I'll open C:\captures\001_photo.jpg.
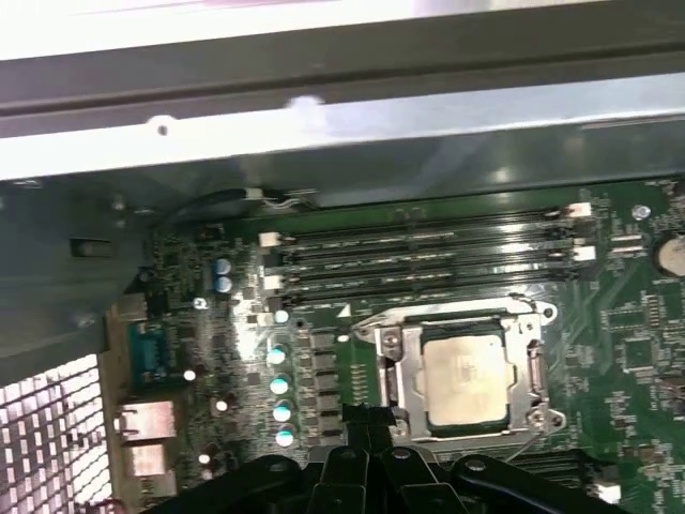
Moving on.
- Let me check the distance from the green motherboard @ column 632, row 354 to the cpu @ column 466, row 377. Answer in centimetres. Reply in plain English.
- Straight-line distance, the green motherboard @ column 632, row 354 to the cpu @ column 466, row 377: 9.0 cm.
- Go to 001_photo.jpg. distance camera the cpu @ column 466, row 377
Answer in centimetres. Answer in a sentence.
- The distance from the camera to the cpu @ column 466, row 377 comes out to 21.1 cm.
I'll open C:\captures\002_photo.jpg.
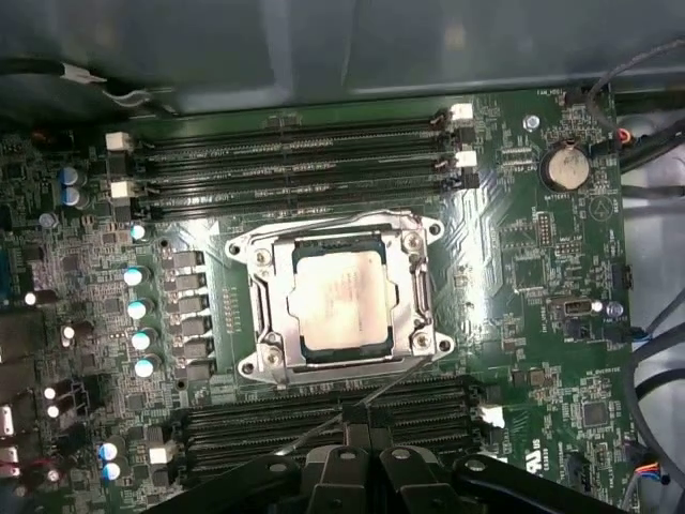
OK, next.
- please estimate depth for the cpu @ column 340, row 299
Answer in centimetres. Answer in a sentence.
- Measured from the camera, the cpu @ column 340, row 299 is 19.5 cm away.
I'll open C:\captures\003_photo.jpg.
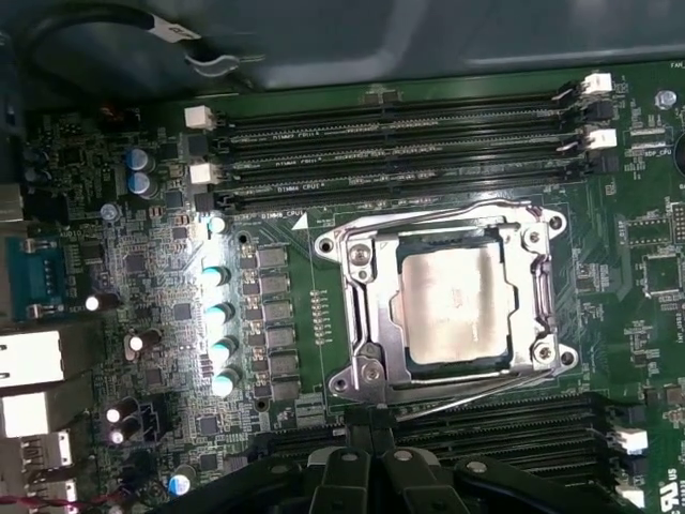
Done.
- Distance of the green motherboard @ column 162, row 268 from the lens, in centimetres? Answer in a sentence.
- Measured from the camera, the green motherboard @ column 162, row 268 is 16.8 cm away.
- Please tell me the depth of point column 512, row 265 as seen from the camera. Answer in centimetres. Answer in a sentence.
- The z-distance from the camera to point column 512, row 265 is 16.8 cm.
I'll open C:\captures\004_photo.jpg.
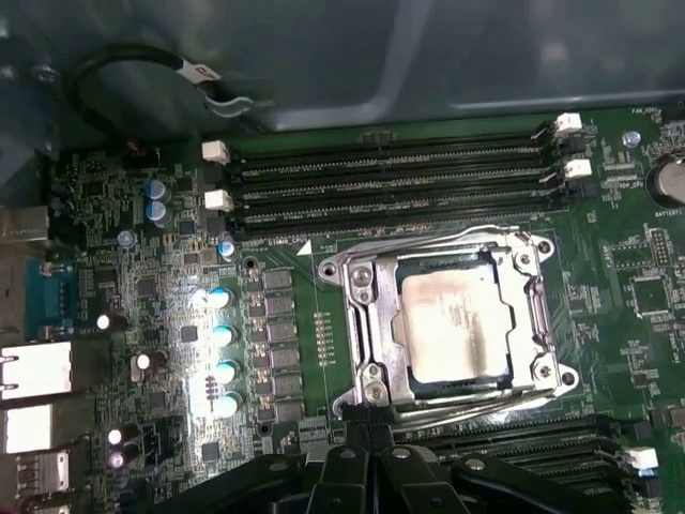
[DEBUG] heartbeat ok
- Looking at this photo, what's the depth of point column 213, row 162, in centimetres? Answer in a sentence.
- The distance from the camera to point column 213, row 162 comes out to 18.3 cm.
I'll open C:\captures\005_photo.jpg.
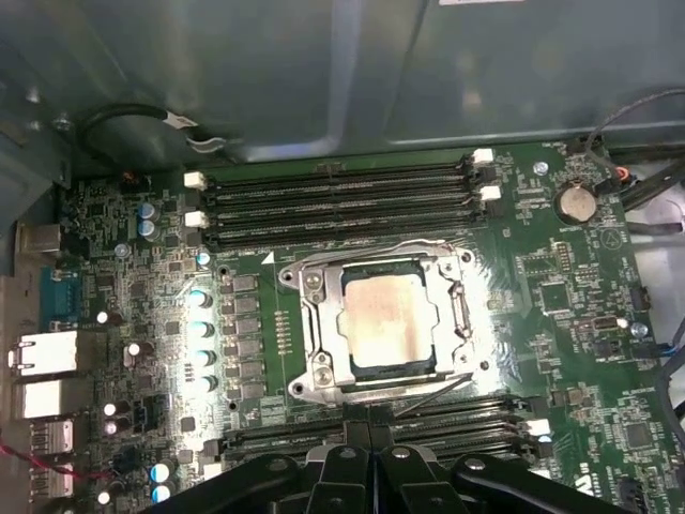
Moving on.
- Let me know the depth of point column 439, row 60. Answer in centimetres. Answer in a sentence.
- In camera coordinates, point column 439, row 60 has a depth of 16.6 cm.
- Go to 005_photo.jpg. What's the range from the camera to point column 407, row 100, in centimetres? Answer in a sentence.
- The distance between the lens and point column 407, row 100 is 19.2 cm.
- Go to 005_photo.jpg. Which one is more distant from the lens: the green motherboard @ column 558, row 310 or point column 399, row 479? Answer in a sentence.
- Between point column 399, row 479 and the green motherboard @ column 558, row 310, the one that lies farther from the camera is the green motherboard @ column 558, row 310.
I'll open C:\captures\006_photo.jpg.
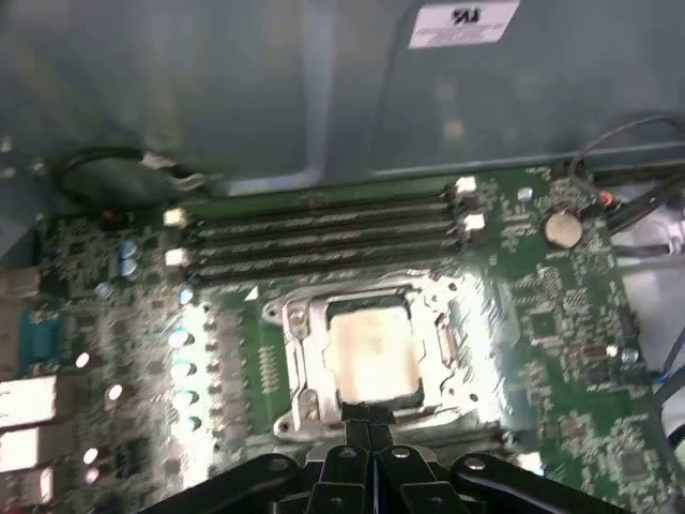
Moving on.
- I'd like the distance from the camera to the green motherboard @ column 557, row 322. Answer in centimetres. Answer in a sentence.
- From the look of it, the green motherboard @ column 557, row 322 is 22.6 cm from the camera.
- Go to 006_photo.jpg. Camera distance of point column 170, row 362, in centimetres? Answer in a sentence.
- In camera coordinates, point column 170, row 362 has a depth of 20.9 cm.
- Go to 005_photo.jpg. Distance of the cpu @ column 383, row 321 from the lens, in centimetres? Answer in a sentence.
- The cpu @ column 383, row 321 lies at roughly 21.1 cm from the camera.
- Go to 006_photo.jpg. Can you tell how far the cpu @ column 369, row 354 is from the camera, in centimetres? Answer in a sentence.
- The camera depth at the cpu @ column 369, row 354 is 20.8 cm.
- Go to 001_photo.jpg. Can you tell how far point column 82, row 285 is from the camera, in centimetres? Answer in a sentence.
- Point column 82, row 285 is at a depth of 14.2 cm.
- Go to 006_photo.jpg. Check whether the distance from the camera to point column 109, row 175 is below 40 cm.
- Yes.
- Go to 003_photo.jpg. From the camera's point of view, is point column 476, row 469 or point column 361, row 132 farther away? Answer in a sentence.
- Out of point column 361, row 132 and point column 476, row 469, the one further from the camera is point column 361, row 132.
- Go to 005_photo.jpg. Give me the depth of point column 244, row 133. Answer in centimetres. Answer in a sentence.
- Point column 244, row 133 appears at a camera distance of 20.9 cm.
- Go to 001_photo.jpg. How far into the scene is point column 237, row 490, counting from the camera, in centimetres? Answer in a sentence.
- Seen from the camera, point column 237, row 490 lies at a depth of 9.7 cm.
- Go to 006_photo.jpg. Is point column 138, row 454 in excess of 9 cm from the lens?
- Yes.
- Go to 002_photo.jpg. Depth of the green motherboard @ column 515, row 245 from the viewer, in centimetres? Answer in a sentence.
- The range from the camera to the green motherboard @ column 515, row 245 is 20.8 cm.
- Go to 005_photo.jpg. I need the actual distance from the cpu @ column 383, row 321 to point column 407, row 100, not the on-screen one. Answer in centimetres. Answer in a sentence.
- In the real scene, the cpu @ column 383, row 321 and point column 407, row 100 are separated by 10.5 cm, point to point.
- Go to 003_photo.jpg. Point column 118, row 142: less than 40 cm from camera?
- Yes.
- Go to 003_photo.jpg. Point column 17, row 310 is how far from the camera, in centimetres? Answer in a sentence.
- From the lens, point column 17, row 310 is about 15.5 cm away.
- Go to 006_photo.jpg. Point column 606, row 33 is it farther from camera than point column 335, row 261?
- No.
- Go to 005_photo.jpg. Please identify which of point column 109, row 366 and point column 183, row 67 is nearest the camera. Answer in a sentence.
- In the depth comparison of point column 109, row 366 and point column 183, row 67, the closer one is point column 183, row 67.
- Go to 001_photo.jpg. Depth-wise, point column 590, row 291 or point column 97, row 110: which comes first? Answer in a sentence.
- Between point column 590, row 291 and point column 97, row 110, the one closer to the camera is point column 97, row 110.
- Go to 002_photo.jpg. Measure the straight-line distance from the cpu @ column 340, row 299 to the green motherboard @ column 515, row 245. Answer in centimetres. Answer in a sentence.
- The estimated distance from the green motherboard @ column 515, row 245 to the cpu @ column 340, row 299 is 9.1 cm.
